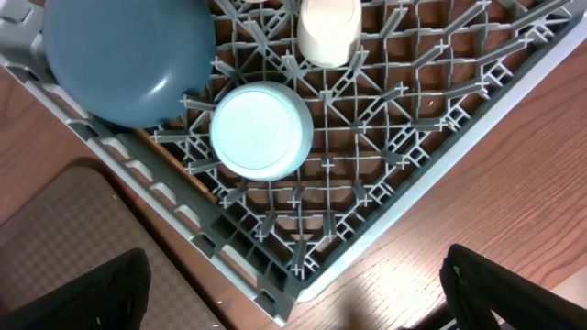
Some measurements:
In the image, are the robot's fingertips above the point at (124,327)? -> yes
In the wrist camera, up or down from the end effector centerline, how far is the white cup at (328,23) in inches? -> up by 3.0 inches
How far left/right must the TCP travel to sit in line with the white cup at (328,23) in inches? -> right by 1.4 inches
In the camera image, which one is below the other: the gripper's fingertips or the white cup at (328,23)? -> the gripper's fingertips
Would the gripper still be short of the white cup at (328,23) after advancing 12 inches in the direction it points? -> no
